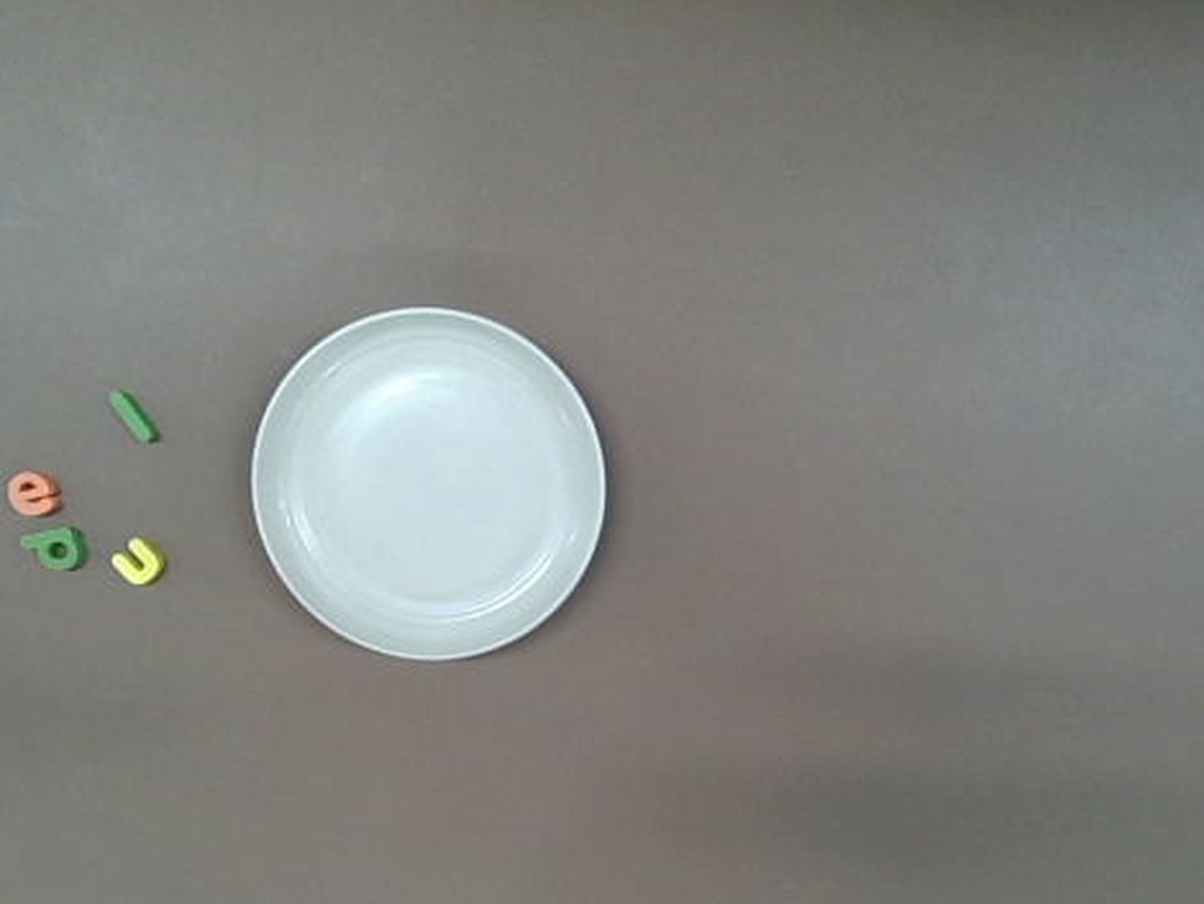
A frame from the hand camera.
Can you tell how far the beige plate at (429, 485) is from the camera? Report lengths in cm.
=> It's 57.9 centimetres away.
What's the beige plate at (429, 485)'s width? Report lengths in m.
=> I'd say 0.200 metres.
